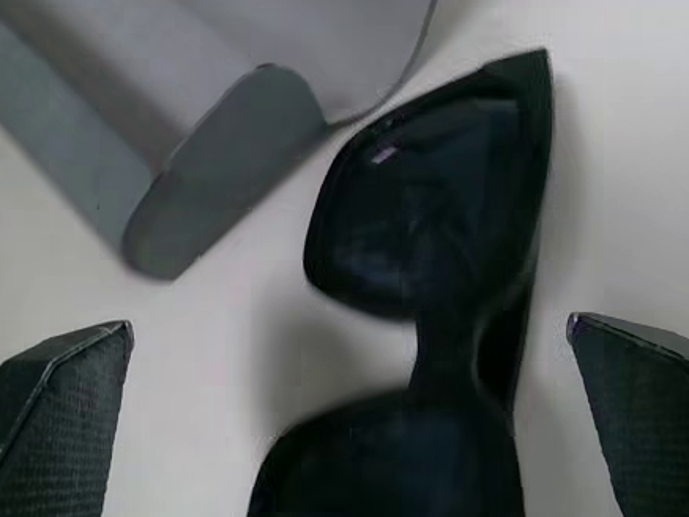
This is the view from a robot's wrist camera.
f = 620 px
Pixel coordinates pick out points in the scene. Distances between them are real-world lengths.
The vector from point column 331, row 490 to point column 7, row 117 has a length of 12.7 centimetres.
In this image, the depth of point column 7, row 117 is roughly 15.7 centimetres.
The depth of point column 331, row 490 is 10.7 centimetres.
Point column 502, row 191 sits 12.4 centimetres from the camera.
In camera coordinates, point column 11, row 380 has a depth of 6.6 centimetres.
